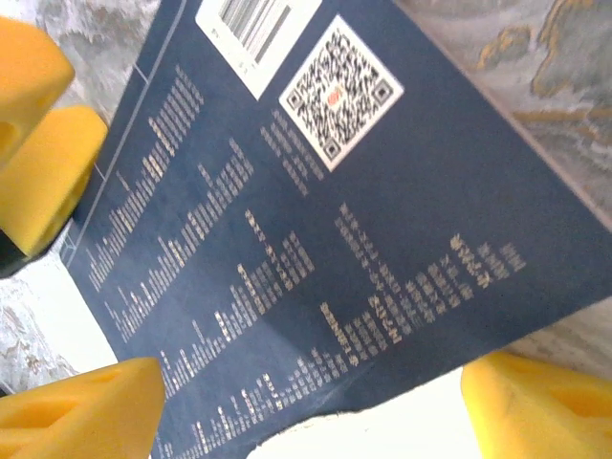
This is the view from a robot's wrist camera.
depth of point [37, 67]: 9.2 centimeters
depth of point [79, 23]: 15.2 centimeters
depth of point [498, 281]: 7.5 centimeters
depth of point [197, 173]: 11.9 centimeters
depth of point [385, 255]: 8.8 centimeters
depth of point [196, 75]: 11.2 centimeters
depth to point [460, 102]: 7.3 centimeters
